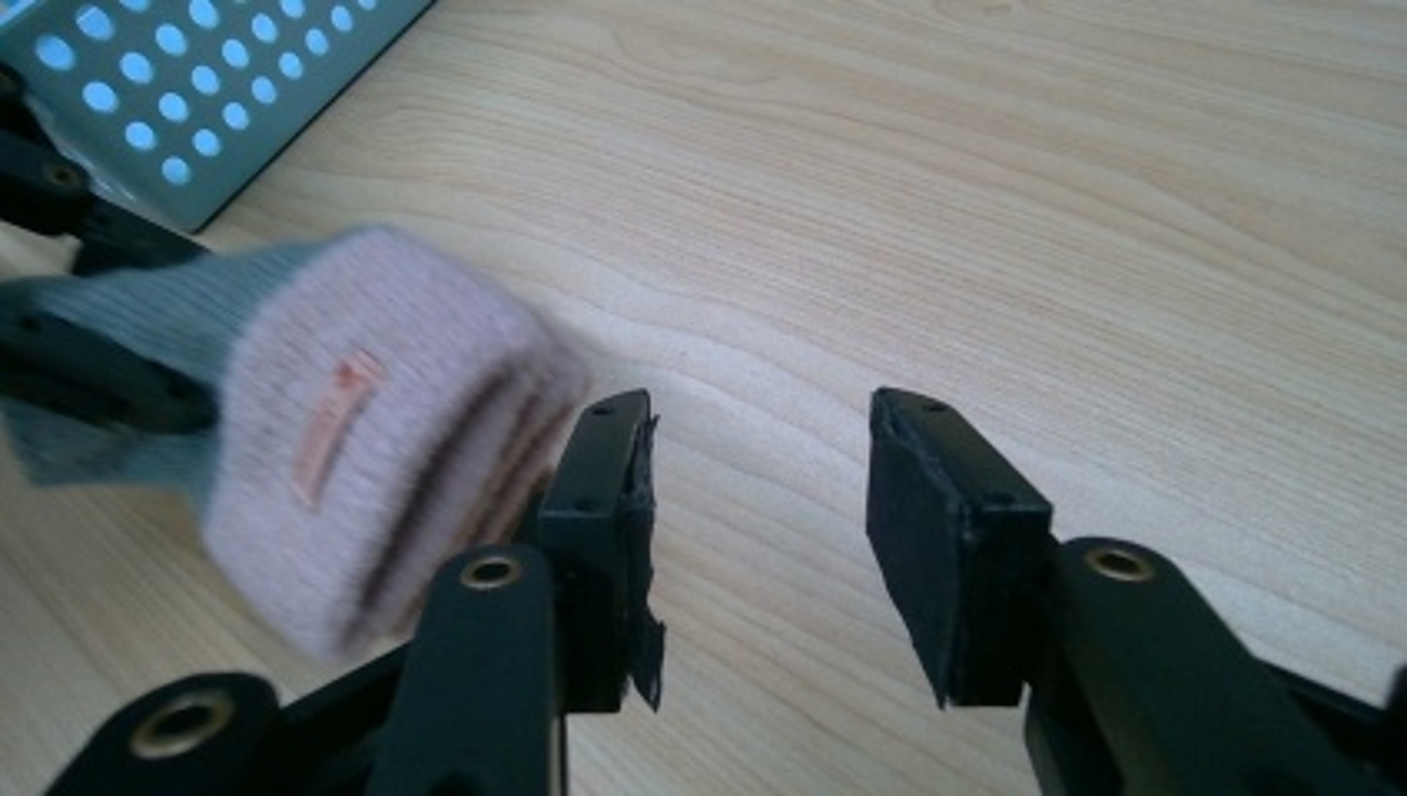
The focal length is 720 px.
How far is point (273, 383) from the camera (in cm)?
15.0
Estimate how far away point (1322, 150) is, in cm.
20.8
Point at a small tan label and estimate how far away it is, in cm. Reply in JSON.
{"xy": [360, 373], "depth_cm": 14.9}
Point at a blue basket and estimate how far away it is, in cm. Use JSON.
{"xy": [177, 87], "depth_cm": 24.7}
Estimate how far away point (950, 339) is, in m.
0.197
